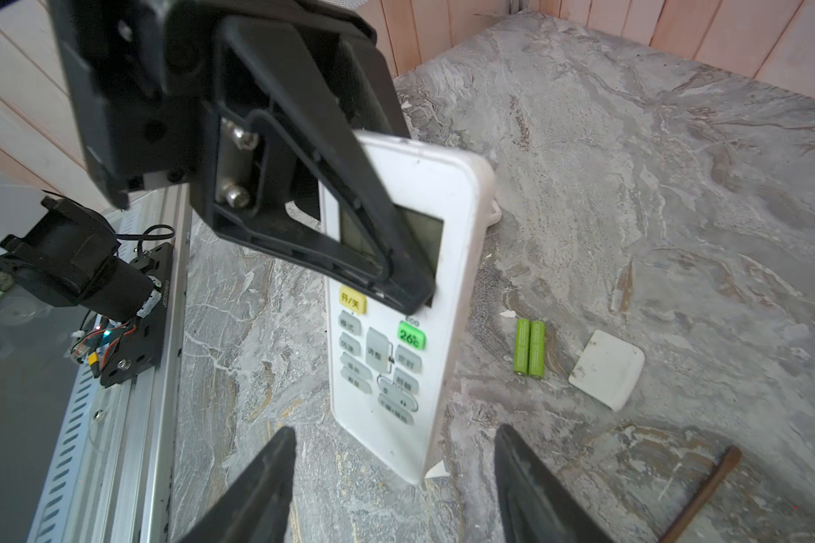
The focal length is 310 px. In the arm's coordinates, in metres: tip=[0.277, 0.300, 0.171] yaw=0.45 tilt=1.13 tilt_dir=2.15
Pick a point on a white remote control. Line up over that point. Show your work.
White remote control: at (392, 351)
Going straight down, the gripper lands at: (409, 455)
Gap right in the image ~ 0.002 m
Gap up in the image ~ 0.026 m
Image right, in the arm's axes = (cos(yaw), sin(yaw)) = (cos(0.45), sin(0.45)) = (0.900, 0.435)
Image up, in the arm's axes = (-sin(yaw), cos(yaw)) = (-0.435, 0.900)
Move = gap right * image right + gap up * image up = 0.002 * (0.900, 0.435) + 0.026 * (-0.435, 0.900) = (-0.010, 0.024) m
Goal = tip + move = (0.277, 0.300) + (-0.010, 0.024) = (0.267, 0.324) m
Length of the move = sqrt((-0.010)**2 + 0.024**2) = 0.026 m
Already lined up (within 0.02 m)? 0.026 >= 0.02, so no
